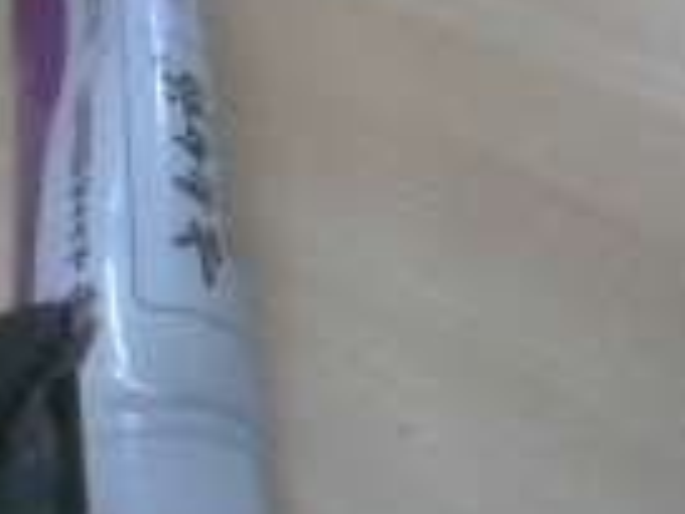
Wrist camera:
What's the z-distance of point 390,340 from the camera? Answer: 15.4 centimetres
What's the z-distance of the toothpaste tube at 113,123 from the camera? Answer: 13.9 centimetres
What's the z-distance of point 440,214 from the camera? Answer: 16.6 centimetres
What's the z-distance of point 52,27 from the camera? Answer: 16.0 centimetres
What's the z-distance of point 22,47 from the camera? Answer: 16.7 centimetres
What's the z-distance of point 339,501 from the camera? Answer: 14.0 centimetres
